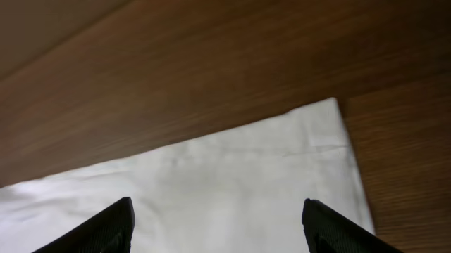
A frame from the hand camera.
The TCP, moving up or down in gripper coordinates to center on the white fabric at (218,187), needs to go 65 mm down.
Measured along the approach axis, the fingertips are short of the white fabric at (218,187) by 92 mm.
